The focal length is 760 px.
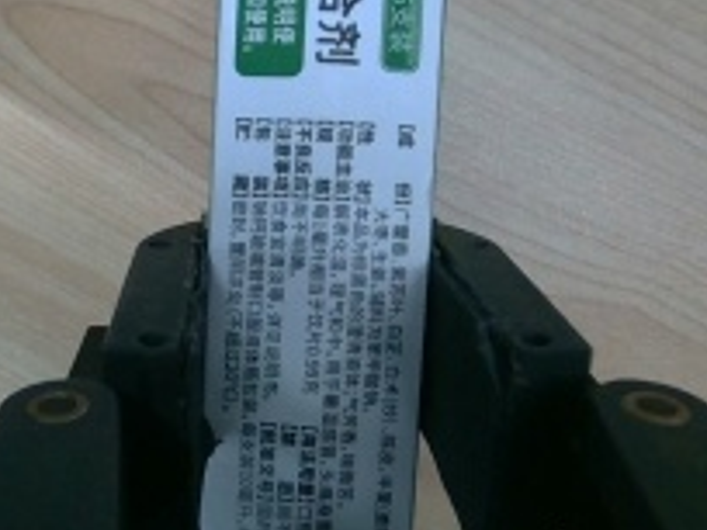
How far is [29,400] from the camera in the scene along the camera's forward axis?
0.224 ft

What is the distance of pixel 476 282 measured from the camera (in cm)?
9.1

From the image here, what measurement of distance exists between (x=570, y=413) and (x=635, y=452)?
10mm

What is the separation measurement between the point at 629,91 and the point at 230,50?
5.11 inches

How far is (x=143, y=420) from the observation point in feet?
0.244

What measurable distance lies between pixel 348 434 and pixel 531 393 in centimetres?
2.7

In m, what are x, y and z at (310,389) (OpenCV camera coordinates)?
(-0.006, 0.016, 0.095)

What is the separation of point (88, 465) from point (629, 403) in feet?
0.165

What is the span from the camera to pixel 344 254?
95 mm

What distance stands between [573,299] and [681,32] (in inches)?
2.72

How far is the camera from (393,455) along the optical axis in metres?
0.097

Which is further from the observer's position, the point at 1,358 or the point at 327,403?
the point at 1,358

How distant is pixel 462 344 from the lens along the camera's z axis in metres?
0.087

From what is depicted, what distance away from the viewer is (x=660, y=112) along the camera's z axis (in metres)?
0.192

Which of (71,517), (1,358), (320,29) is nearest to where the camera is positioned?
(71,517)

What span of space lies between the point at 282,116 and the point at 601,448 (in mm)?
51

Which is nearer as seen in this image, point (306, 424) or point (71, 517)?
point (71, 517)

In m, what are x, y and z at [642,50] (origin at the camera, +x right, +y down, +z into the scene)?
(0.069, -0.052, 0.191)

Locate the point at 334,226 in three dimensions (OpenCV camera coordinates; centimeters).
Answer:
(-0.3, -0.5, 9.4)

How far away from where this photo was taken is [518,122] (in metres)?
0.189

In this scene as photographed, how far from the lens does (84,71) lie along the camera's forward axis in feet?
0.573

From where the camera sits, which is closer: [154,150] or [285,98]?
[285,98]

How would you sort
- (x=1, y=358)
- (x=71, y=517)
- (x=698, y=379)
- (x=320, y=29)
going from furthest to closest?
(x=698, y=379), (x=1, y=358), (x=320, y=29), (x=71, y=517)
